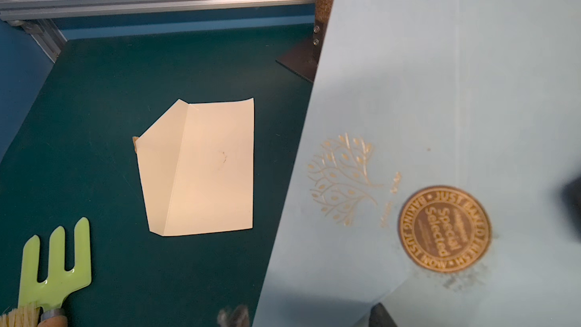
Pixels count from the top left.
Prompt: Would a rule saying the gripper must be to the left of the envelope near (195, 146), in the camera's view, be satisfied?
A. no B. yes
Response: A

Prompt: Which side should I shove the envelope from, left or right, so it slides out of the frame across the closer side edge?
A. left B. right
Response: B

